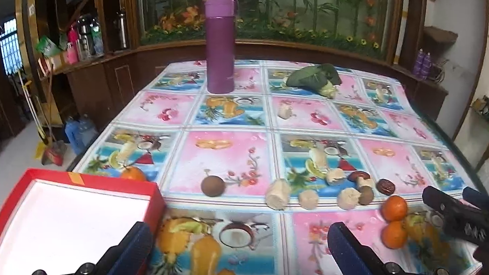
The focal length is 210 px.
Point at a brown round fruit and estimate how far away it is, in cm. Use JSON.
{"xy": [211, 185], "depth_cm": 22.5}
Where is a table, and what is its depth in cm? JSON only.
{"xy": [243, 150], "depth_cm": 29.7}
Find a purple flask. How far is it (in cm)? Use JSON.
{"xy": [220, 44], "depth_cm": 37.2}
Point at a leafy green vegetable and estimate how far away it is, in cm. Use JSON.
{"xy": [313, 77], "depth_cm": 44.6}
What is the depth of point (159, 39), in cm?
113.9
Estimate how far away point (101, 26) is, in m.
0.99
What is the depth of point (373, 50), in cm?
106.9
